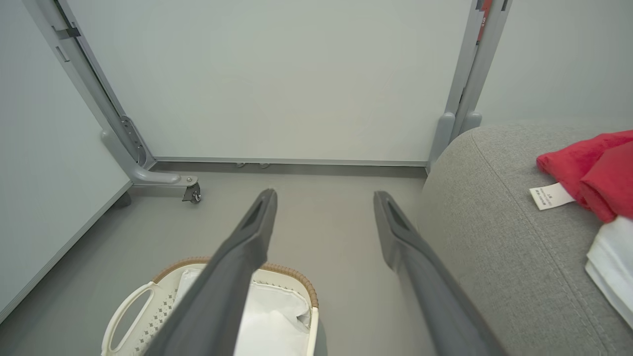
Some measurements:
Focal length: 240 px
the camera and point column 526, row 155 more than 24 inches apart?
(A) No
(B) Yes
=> (A)
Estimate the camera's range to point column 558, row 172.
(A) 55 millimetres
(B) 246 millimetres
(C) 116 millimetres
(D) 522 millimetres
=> (B)
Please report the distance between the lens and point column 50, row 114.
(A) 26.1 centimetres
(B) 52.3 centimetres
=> (B)
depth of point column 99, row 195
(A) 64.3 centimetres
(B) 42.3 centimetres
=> (A)
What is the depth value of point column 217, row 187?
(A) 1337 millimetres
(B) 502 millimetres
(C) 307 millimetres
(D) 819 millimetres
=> (D)
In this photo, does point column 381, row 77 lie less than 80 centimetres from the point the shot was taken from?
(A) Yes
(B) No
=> (A)
